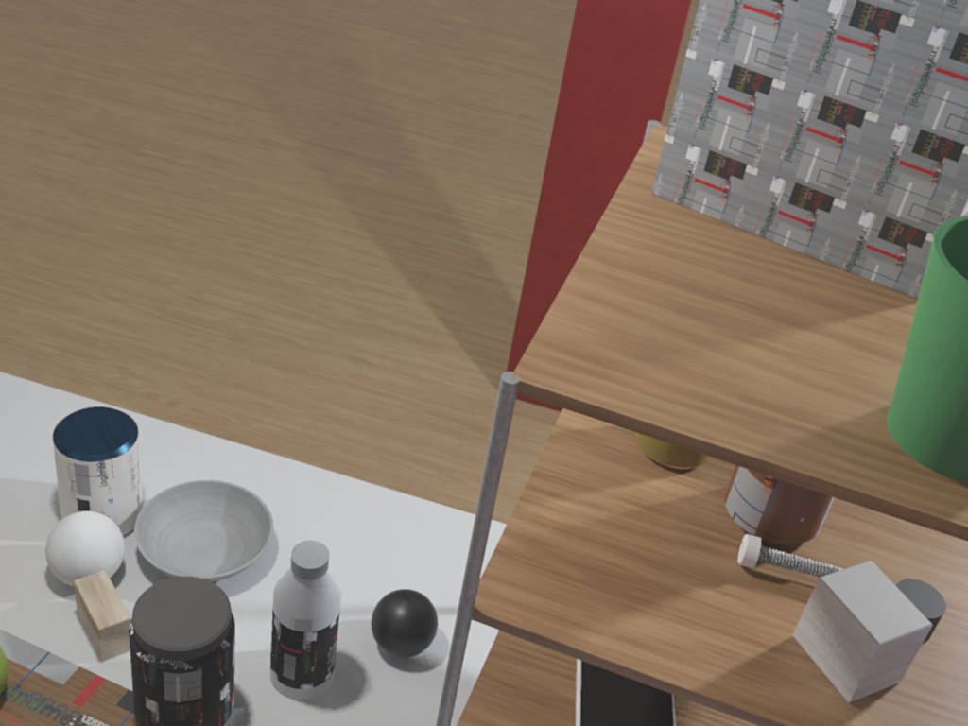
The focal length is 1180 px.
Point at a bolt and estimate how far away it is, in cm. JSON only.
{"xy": [779, 559], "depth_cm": 70.7}
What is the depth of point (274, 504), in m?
1.17
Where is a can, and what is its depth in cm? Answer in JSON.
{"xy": [99, 465], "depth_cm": 103.8}
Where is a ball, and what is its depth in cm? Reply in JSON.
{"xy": [404, 623], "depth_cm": 100.8}
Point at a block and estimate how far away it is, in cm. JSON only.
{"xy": [102, 614], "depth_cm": 98.4}
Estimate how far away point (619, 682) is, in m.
0.83
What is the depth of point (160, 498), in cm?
111.4
